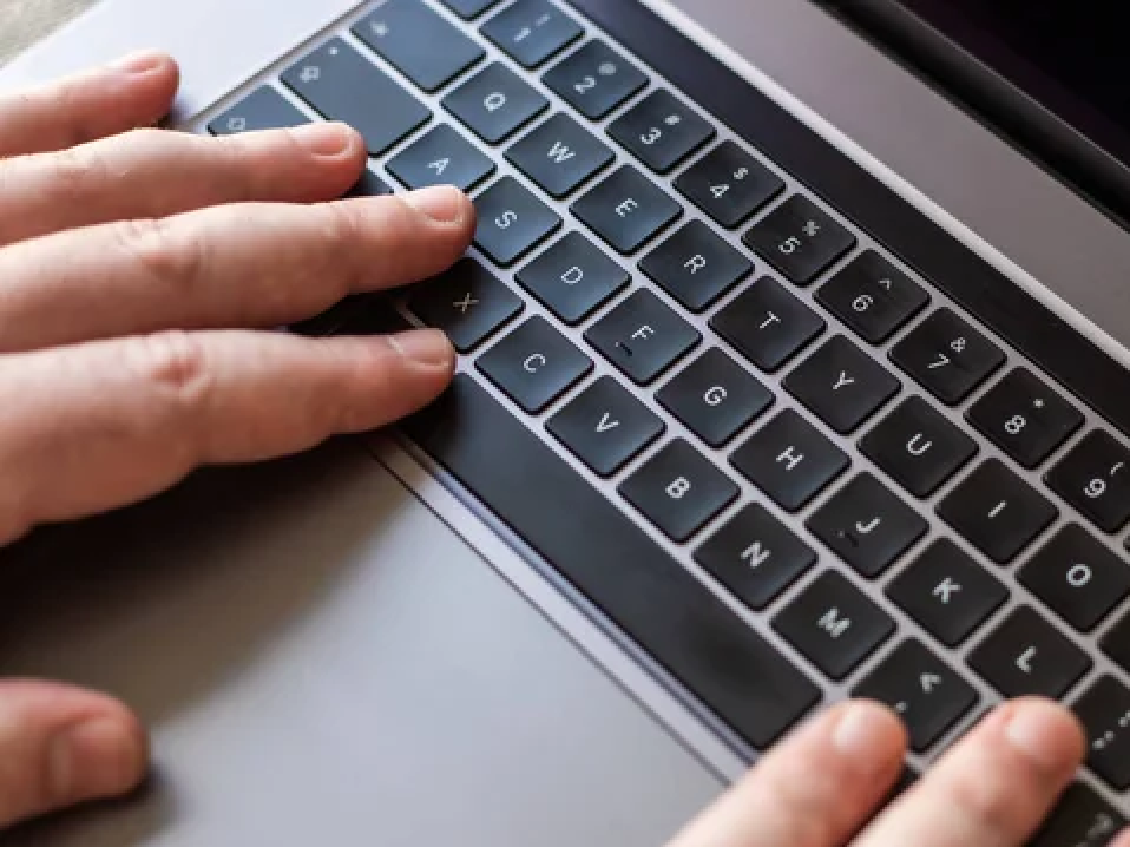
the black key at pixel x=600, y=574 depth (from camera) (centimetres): 42.4
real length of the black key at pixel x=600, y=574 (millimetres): 91
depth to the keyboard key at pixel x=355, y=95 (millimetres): 477
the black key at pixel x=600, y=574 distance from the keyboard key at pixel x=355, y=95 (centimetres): 12.6
